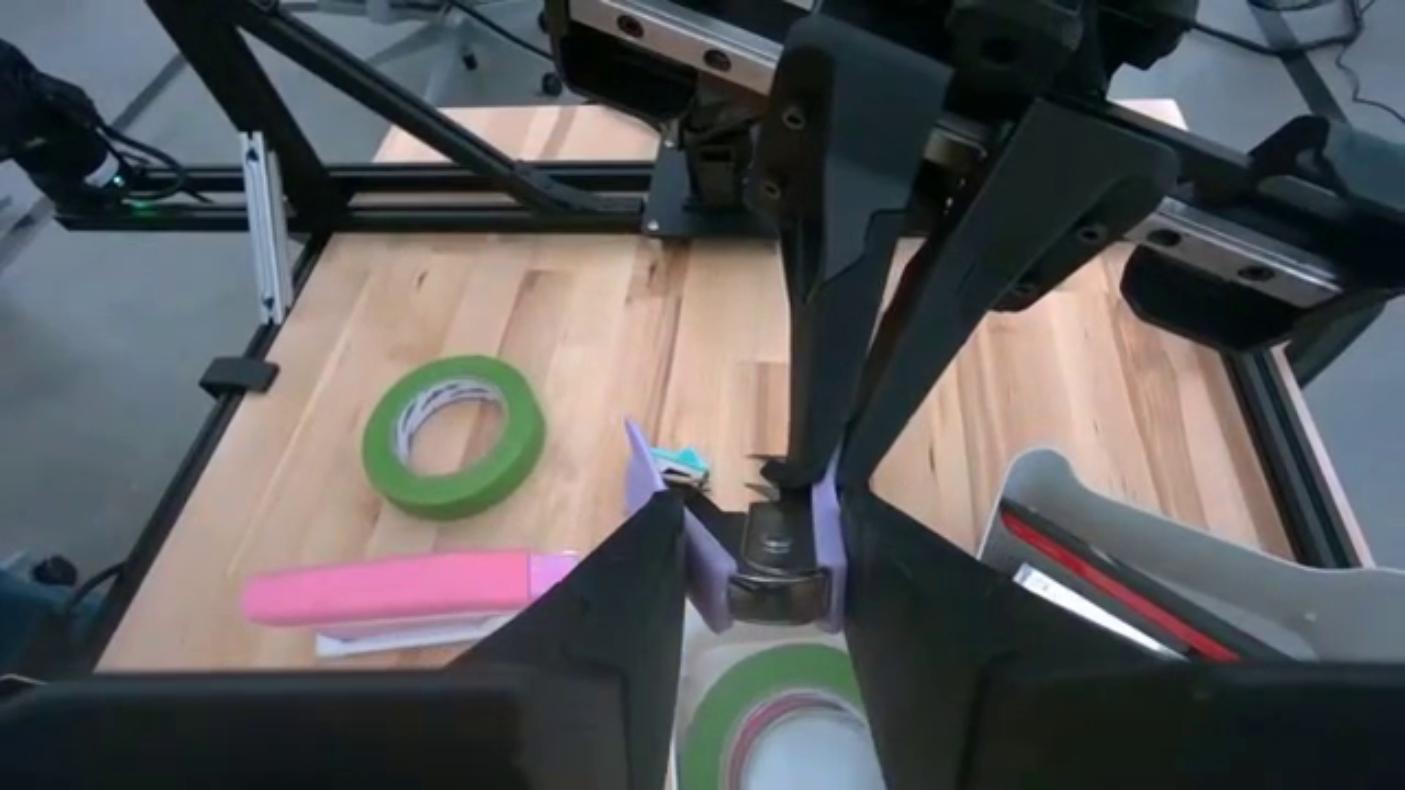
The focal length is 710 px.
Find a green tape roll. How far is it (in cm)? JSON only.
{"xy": [442, 497], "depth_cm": 45.8}
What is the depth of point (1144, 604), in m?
0.35
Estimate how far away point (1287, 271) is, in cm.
14.5
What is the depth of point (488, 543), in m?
0.46
